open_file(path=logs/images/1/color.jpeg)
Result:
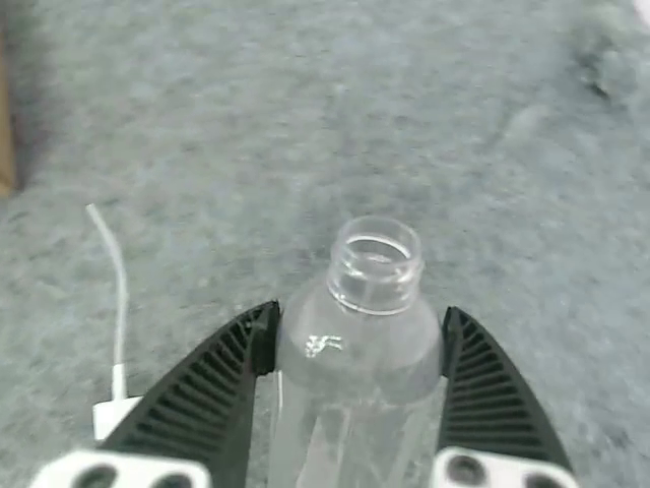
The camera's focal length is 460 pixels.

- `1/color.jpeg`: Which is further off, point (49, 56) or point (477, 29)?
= point (477, 29)
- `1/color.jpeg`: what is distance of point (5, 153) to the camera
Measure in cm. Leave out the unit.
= 25.3
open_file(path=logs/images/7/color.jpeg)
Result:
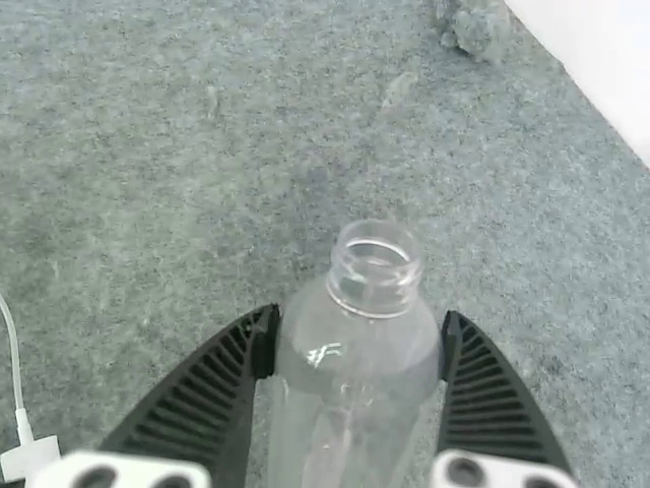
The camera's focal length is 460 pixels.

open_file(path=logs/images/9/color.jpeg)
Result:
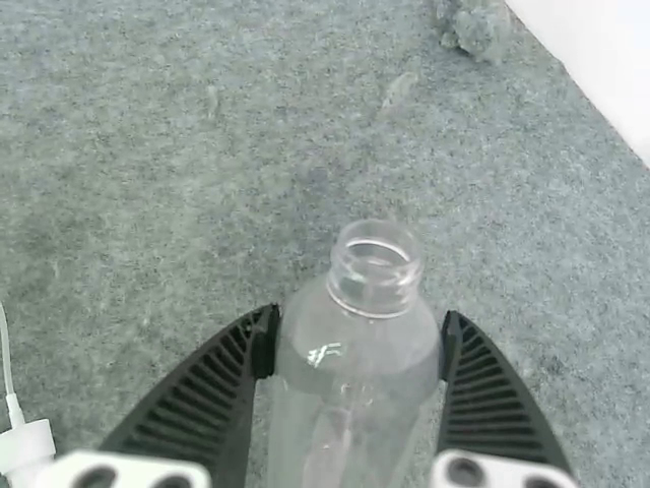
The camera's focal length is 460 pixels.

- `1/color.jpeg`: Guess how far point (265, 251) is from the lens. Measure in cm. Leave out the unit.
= 27.9
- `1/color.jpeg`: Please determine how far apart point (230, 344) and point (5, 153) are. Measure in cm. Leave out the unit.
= 22.2
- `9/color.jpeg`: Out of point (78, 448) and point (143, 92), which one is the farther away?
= point (143, 92)
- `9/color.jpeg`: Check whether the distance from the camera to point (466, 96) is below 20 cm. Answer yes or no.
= no
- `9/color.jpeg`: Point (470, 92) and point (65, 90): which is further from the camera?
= point (470, 92)
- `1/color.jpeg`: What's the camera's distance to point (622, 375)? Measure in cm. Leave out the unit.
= 30.5
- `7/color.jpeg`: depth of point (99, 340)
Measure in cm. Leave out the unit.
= 24.6
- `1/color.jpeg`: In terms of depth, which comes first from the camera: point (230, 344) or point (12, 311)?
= point (230, 344)
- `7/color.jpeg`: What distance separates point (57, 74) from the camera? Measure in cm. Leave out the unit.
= 30.4
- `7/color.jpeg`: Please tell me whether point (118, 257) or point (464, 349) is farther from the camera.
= point (118, 257)
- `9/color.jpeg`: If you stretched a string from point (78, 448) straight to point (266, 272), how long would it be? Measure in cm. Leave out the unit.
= 13.0
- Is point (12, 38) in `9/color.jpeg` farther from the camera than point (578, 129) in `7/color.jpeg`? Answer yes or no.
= no
